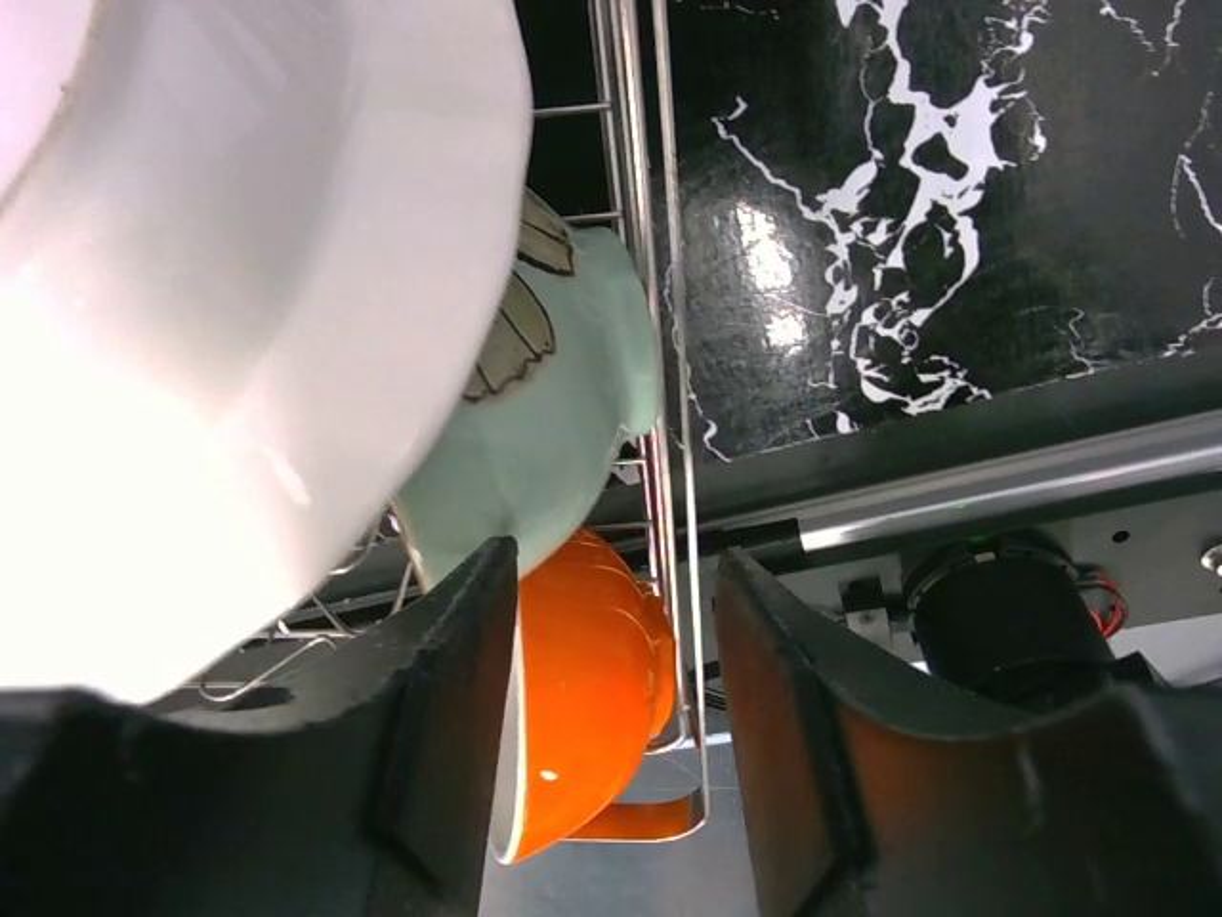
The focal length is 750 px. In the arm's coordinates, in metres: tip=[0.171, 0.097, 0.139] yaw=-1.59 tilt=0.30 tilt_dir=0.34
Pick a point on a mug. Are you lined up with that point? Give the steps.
Mug: at (566, 381)
Spot straight below the gripper: (633, 430)
Gap right in the picture ~ -0.013 m
Gap up in the picture ~ 0.023 m
Picture right, in the arm's axes = (cos(yaw), sin(yaw)) = (cos(-1.59), sin(-1.59)) = (-0.019, -1.000)
Picture up, in the arm's axes = (-sin(yaw), cos(yaw)) = (1.000, -0.019)
Move = gap right * picture right + gap up * picture up = -0.013 * (-0.019, -1.000) + 0.023 * (1.000, -0.019) = (0.023, 0.013) m
Target = tip + move = (0.171, 0.097) + (0.023, 0.013) = (0.194, 0.110) m
Length of the move = sqrt(0.023**2 + 0.013**2) = 0.026 m
Lined up (within 0.02 m)? 0.026 >= 0.02, so no
